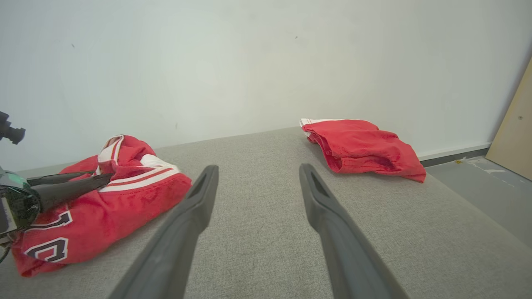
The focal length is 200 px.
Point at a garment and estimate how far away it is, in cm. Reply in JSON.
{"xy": [363, 148], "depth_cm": 30.6}
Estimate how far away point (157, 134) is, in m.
0.610
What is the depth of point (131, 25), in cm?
47.9
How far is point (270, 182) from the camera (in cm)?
31.0
